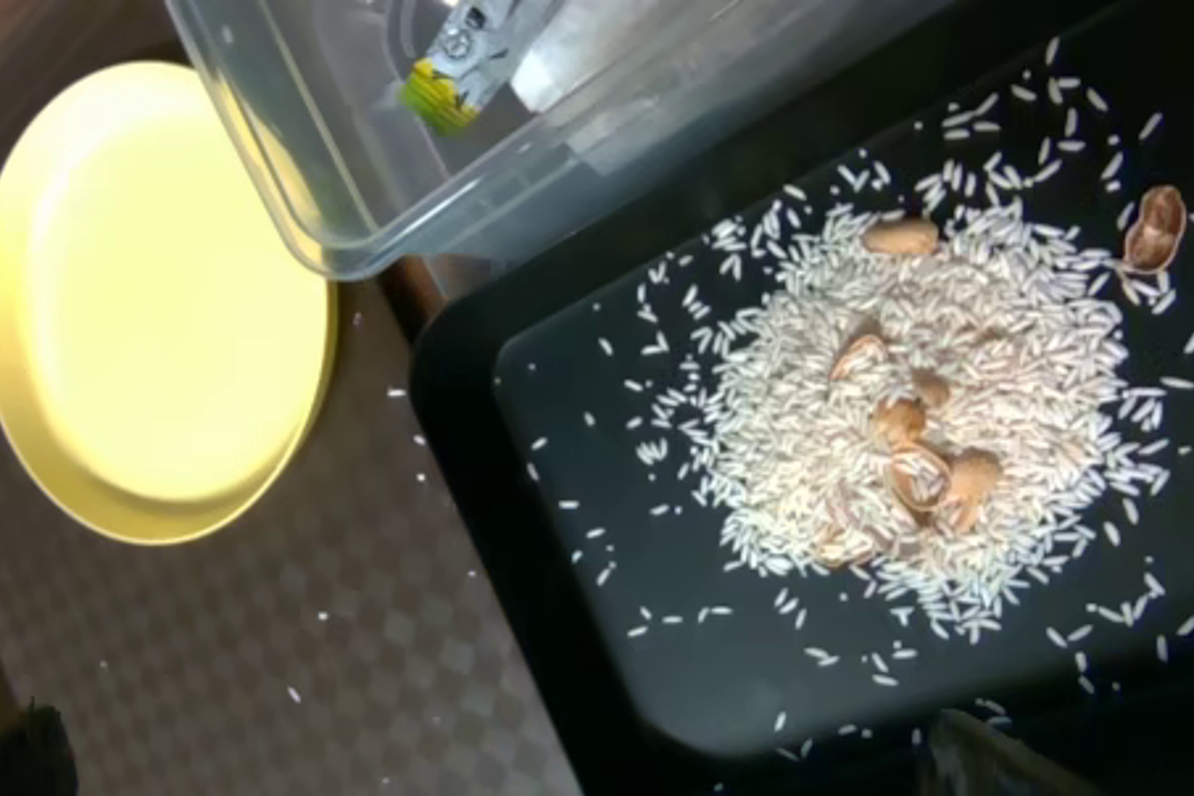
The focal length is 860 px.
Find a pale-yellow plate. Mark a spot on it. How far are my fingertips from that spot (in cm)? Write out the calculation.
Where the fingertips would meet: at (480, 785), depth: about 9.5 cm
Pale-yellow plate: at (154, 314), depth: about 35.1 cm
Forward = object depth - fingertip depth = 35.1 - 9.5 = 25.6 cm
Right of the fingertips: about -13.5 cm
Down from the fingertips: about -9.9 cm
Straight-line distance = sqrt(forward^2 + right^2 + down^2) = sqrt(25.6^2 + (-13.5)^2 + (-9.9)^2) = 30.6 cm
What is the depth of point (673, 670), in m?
0.28
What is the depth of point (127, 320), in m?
0.36
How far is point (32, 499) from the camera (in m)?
0.40
